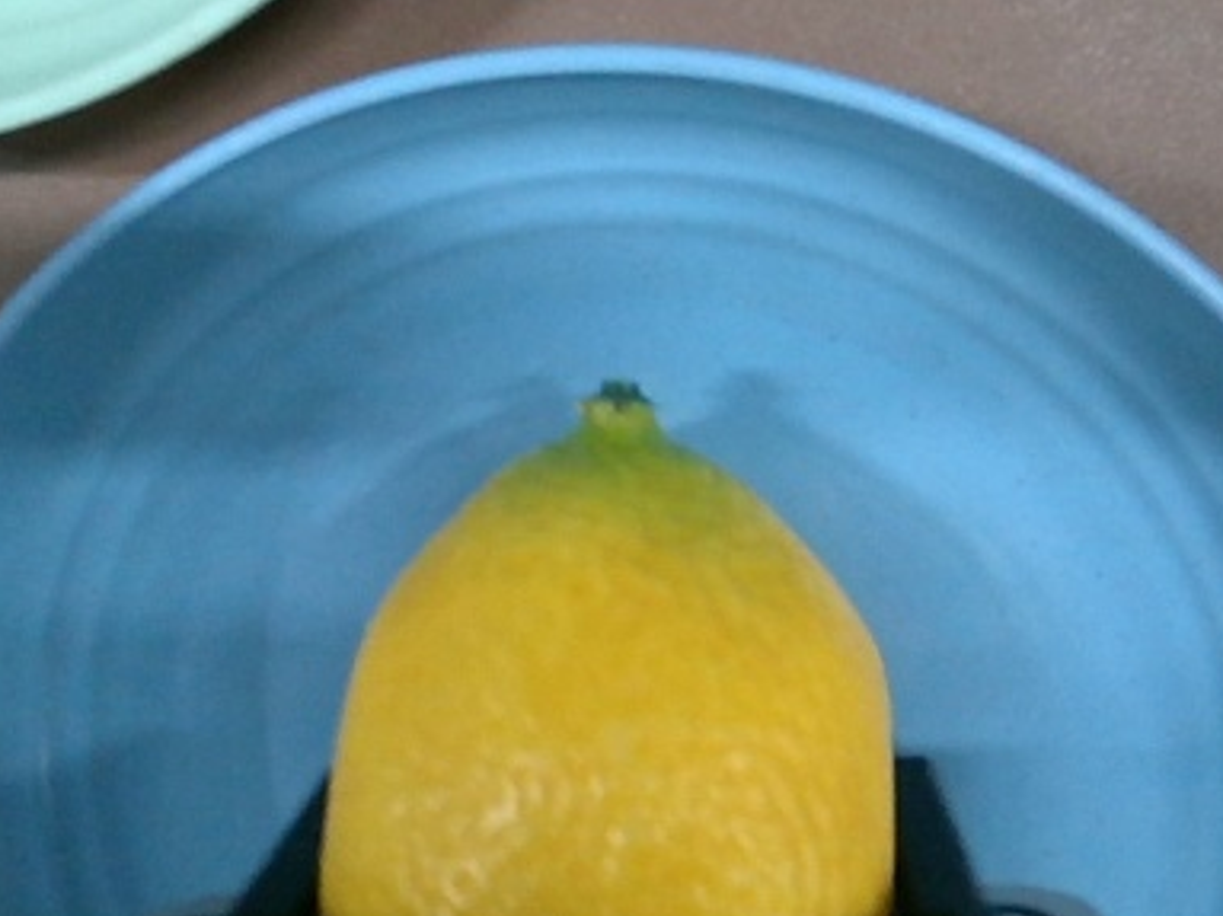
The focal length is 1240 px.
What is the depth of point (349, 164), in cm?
13.8
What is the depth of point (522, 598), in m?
0.11
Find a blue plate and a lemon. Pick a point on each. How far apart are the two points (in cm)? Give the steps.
Blue plate: at (1141, 576), depth ≈ 14.4 cm
Lemon: at (611, 821), depth ≈ 10.3 cm
Difference in the image plane ≈ 6.0 cm
Depth difference = 14.4 - 10.3 = 4.1 cm
Total distance = √(difference in the image plane² + depth difference²) = √(6.0² + 4.1²) = 7.3 cm
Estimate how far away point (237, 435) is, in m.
0.15
